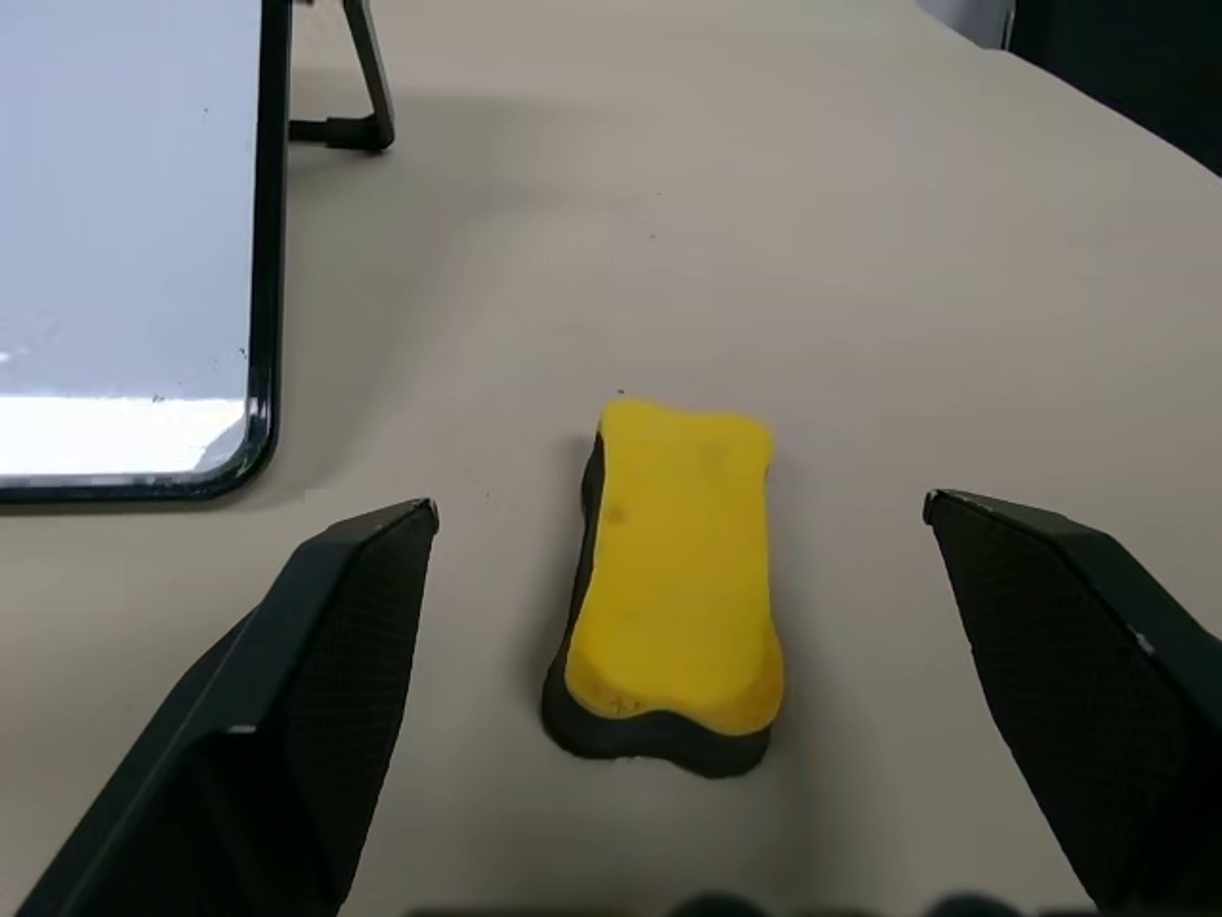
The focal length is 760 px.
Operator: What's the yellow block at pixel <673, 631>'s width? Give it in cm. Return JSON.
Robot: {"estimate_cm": 2.8}
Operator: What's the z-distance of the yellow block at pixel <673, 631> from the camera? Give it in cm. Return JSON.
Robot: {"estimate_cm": 11.4}
